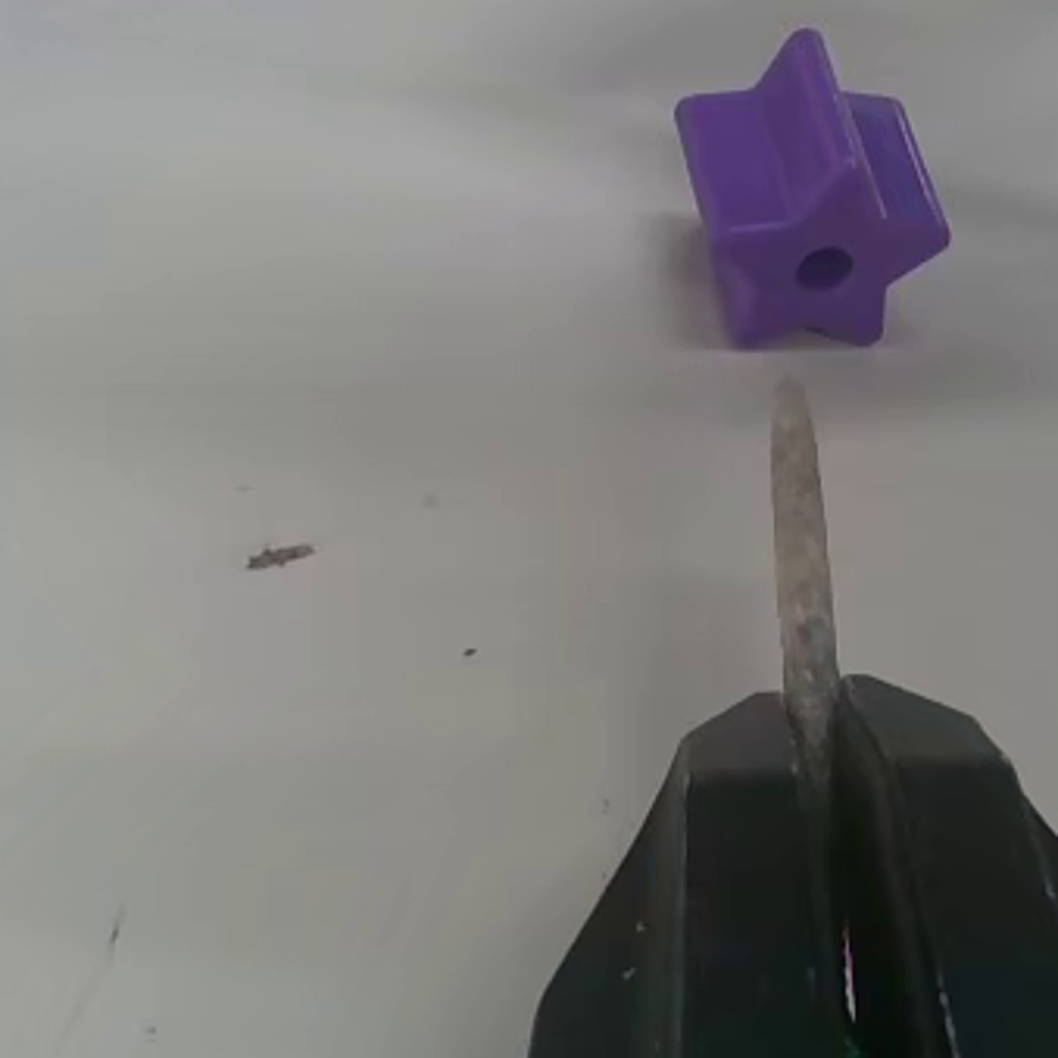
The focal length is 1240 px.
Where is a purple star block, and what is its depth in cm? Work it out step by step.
Pixel: (806, 191)
Edge pixels: (782, 49), (852, 344)
Size in pixels = sqrt((852 - 782)^2 + (344 - 49)^2) = 303 px
Physical size ≈ 3.9 cm
Distance from the camera = focal length * physical size / size in pixels = 1240 * 3.9 / 303 = 16.0 cm
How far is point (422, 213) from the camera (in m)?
0.176
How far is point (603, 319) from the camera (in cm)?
16.8
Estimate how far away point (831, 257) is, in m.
0.162
